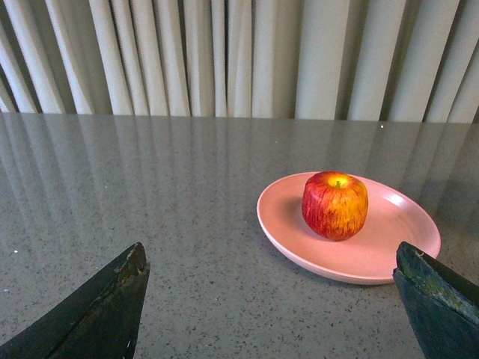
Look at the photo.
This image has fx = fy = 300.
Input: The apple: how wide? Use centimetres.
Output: ~6.8cm.
